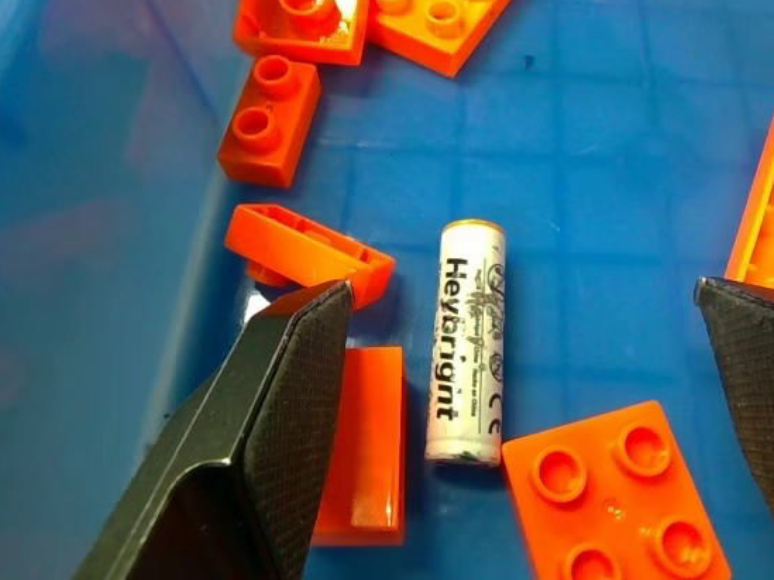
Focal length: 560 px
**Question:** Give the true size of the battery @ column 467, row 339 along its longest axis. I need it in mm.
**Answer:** It measures roughly 51mm.

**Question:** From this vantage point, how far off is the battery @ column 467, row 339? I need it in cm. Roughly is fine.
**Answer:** Close to 11cm.

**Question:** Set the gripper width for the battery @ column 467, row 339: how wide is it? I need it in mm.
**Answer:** 14mm, roughly.

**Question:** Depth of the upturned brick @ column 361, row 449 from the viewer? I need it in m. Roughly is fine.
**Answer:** The upturned brick @ column 361, row 449 sits about 0.10m away.

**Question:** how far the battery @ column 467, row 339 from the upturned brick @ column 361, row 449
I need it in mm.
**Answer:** About 29mm apart.

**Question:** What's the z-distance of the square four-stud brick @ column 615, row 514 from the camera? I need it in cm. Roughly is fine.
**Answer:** About 10cm.

